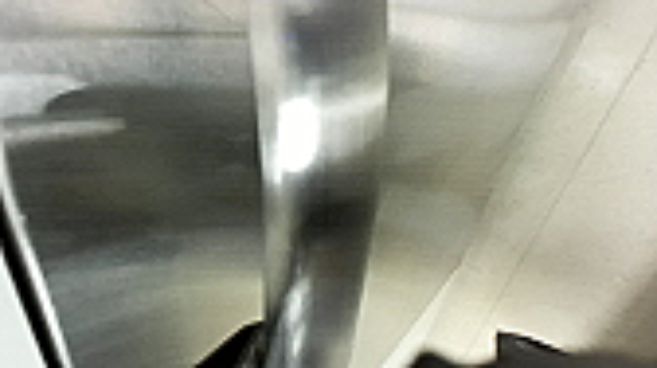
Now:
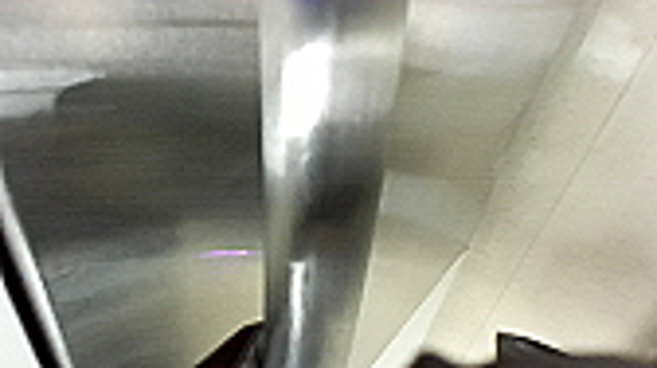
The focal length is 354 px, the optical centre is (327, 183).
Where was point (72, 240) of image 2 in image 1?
[79, 259]
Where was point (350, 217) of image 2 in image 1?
on the gripper
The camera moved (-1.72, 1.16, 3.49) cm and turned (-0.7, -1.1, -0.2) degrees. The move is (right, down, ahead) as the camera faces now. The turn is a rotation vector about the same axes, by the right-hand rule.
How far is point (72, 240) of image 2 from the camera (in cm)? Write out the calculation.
In image 1: (79, 259)
Lens distortion: small
With the camera's turn undone = (79, 259) rotated by (0.7, 1.1, 0.2) degrees = (89, 253)
Parallax in x = 89 − 72 = 17 px
Pixels from centre = 89 − 327 = -238 px
Depth = (focal length × move right − pixels from centre × move ahead) ÷ parallax = (354 × (-1.72) − (-238) × 3.49) ÷ 17 = (-608.88 − (-830.62)) ÷ 17 = 221.74 ÷ 17 = 13.0 cm
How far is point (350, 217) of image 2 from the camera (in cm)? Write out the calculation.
In image 1: it moves with the camera, so can't triangulate
Depth by eye ≈ 10.1 cm
